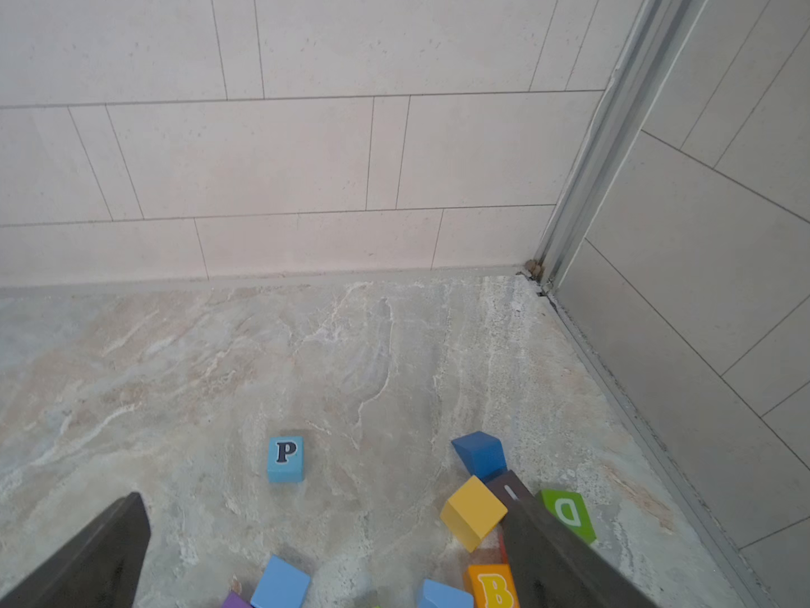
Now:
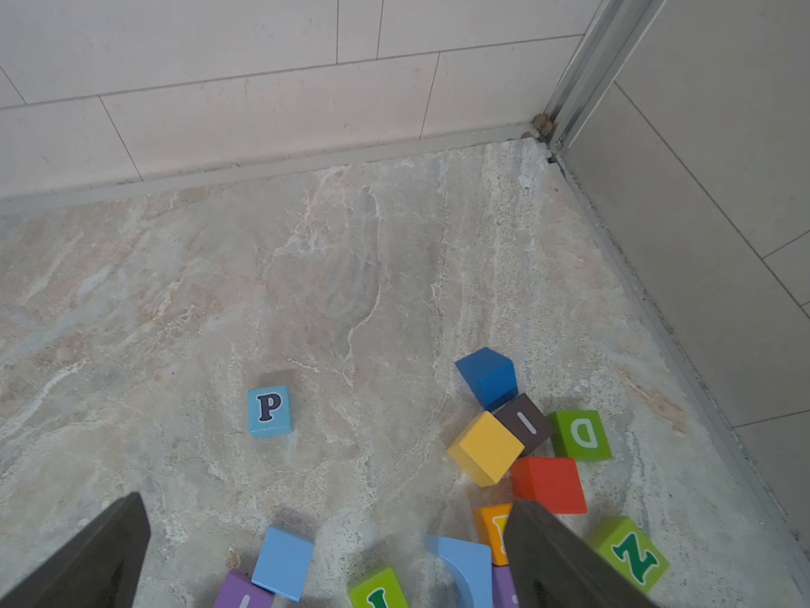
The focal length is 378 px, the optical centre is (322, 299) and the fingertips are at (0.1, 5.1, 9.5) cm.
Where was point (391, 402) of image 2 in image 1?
[392, 467]
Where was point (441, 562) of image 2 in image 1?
out of view
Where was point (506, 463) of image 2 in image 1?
[492, 521]
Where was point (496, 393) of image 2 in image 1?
[487, 469]
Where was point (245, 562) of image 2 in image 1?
[245, 590]
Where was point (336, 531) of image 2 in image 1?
[332, 576]
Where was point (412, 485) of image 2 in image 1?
[406, 543]
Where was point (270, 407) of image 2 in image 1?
[286, 452]
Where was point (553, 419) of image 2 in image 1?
[540, 497]
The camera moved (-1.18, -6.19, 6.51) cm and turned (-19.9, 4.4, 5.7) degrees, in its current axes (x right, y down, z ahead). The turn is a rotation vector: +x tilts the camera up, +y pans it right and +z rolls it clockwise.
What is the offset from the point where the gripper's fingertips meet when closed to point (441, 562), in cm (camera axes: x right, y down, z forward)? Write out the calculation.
Same point in image 1: out of view, so can't triangulate
Depth ~ 23.7 cm
Right of the camera ~ 7.5 cm
Down from the camera ~ 15.4 cm
From the fingertips = (right, down, depth) - fingertips = (7.5, 15.4, 23.7) - (0.1, 5.1, 9.5) = (7.4, 10.3, 14.2) cm
Between the fingers? no
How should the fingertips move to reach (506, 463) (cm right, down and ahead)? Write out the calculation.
Same point in image 1: (492, 521)
Lens distortion: small
With the camera's turn undone = (492, 521) rotated by (19.9, -4.4, -5.7) degrees = (453, 352)
Shift in y = 352 - 463 = -111 px
Pixels from centre = 352 - 299 = 53 px
Depth = (focal length * move down - pixels from centre * move ahead) / shift = (378 * (-6.19) - 53 * 6.51) / (-111) = (-2339.82 - 345.03) / (-111) = -2684.85 / (-111) = 24.2 cm
Right of the camera ~ 11.8 cm
Down from the camera ~ 9.7 cm
From the fingertips = (right, down, depth) - fingertips = (11.8, 9.7, 24.2) - (0.1, 5.1, 9.5) = (11.7, 4.6, 14.7) cm
Between the fingers? no
